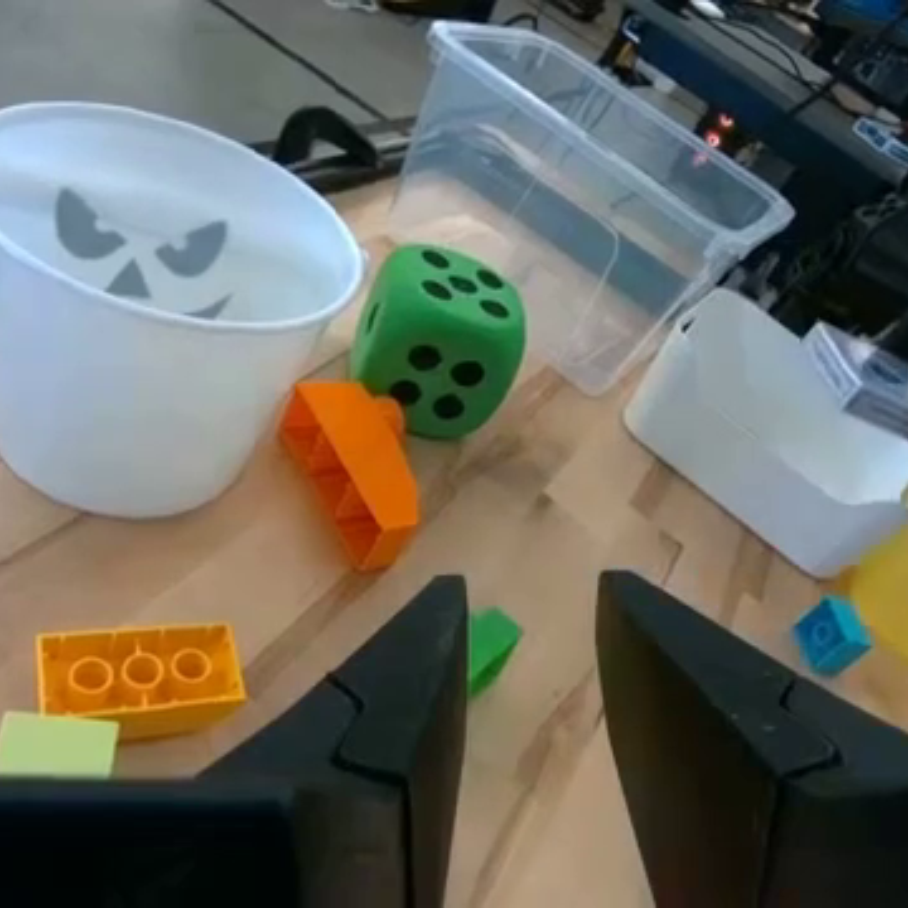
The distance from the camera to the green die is 0.430 m.
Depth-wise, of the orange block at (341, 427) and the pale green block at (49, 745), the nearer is the pale green block.
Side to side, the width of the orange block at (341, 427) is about 0.046 m.
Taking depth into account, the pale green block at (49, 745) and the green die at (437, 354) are 0.262 m apart.
